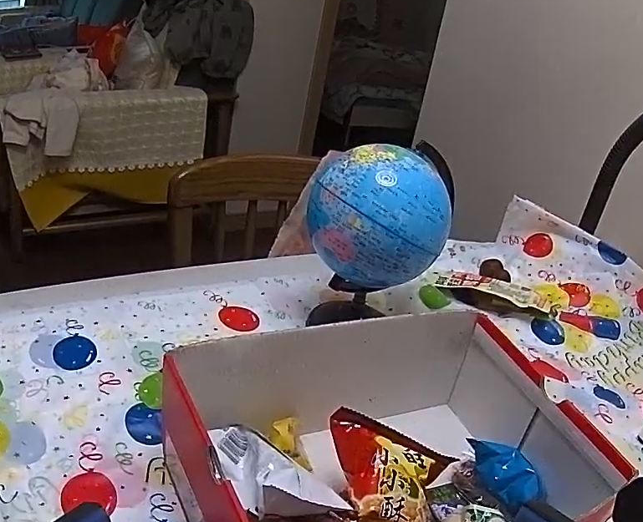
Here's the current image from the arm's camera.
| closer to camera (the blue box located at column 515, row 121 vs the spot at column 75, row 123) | can't see any blue box |
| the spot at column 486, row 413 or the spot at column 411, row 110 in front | spot at column 486, row 413 |
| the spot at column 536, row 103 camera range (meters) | 1.13 |
